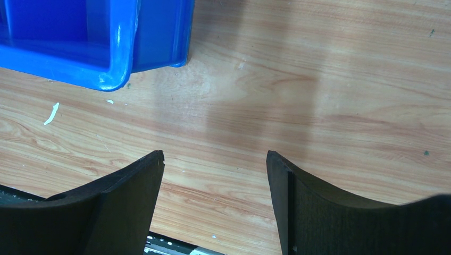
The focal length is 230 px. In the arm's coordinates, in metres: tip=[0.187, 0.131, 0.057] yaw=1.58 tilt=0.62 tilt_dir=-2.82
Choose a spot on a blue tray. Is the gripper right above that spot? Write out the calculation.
Blue tray: pixel (63, 33)
Where the gripper would land: (227, 135)
Offset right in the image ≈ -0.112 m
Offset up in the image ≈ 0.080 m
Image right, in the arm's axes = (cos(yaw), sin(yaw)) = (cos(1.58), sin(1.58)) = (-0.009, 1.000)
Image up, in the arm's axes = (-sin(yaw), cos(yaw)) = (-1.000, -0.009)
Move = offset right × image right + offset up × image up = -0.112 × (-0.009, 1.000) + 0.080 × (-1.000, -0.009) = (-0.079, -0.113) m
Target = tip + move = (0.187, 0.131) + (-0.079, -0.113) = (0.108, 0.018) m
Length of the move = √((-0.079)² + (-0.113)²) = 0.138 m
Lined up (within 0.02 m)? 0.138 ≥ 0.02, so no
